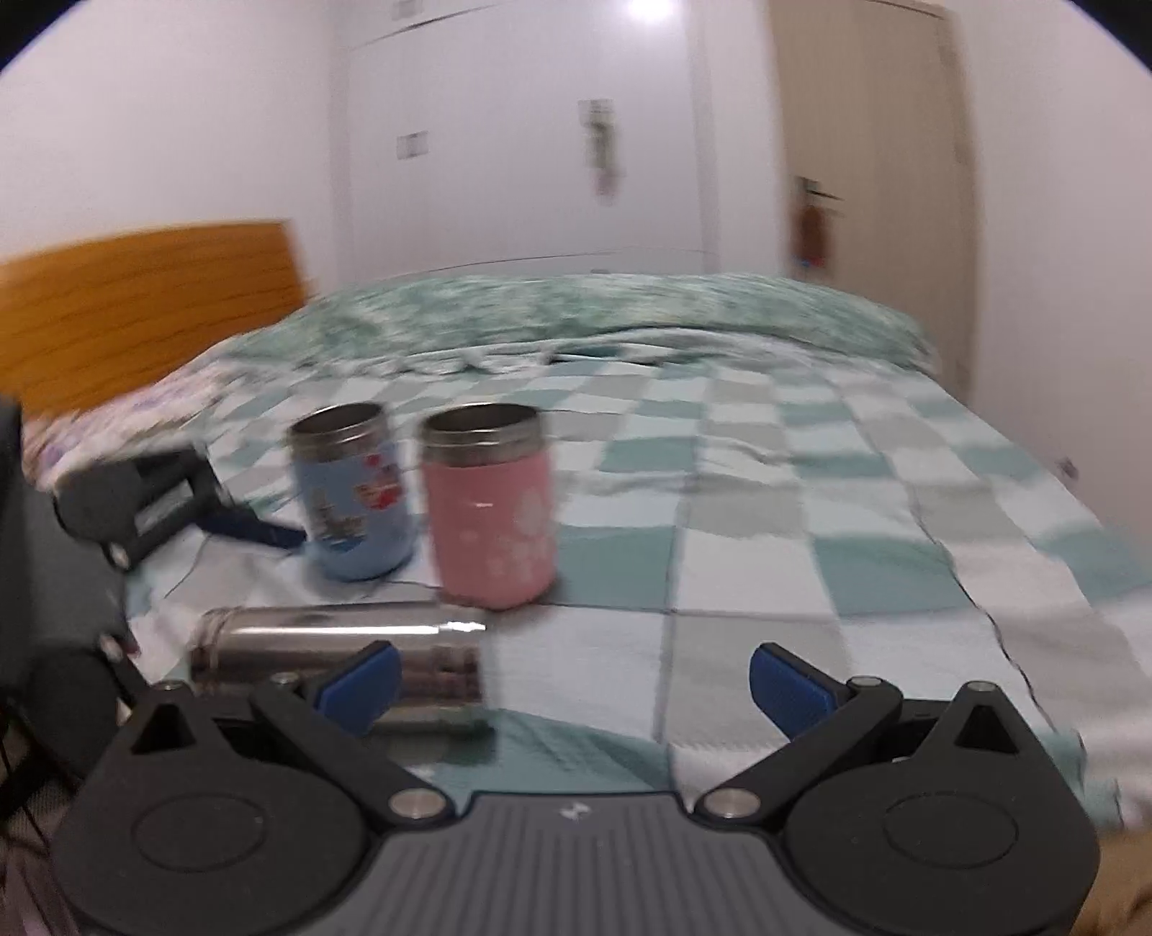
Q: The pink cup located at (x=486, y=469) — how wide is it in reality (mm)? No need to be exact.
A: 74mm
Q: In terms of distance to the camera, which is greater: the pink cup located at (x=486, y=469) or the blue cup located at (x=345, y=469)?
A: the blue cup
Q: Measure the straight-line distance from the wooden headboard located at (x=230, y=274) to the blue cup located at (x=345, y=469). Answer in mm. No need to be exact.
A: 1874mm
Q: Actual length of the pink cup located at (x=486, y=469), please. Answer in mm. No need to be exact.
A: 134mm
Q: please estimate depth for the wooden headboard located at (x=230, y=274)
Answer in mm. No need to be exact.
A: 1534mm
